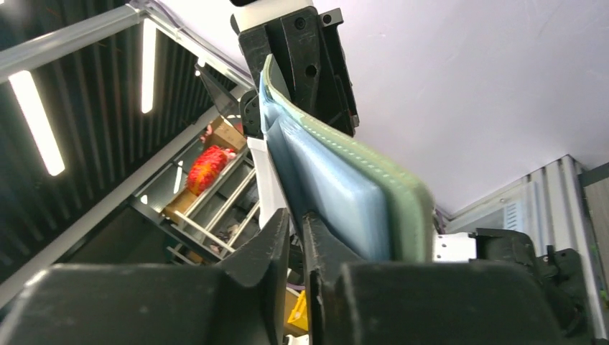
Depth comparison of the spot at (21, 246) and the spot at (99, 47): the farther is the spot at (21, 246).
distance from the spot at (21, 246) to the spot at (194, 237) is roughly 5.3 feet
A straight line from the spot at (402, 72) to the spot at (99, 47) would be 8.3 feet long.
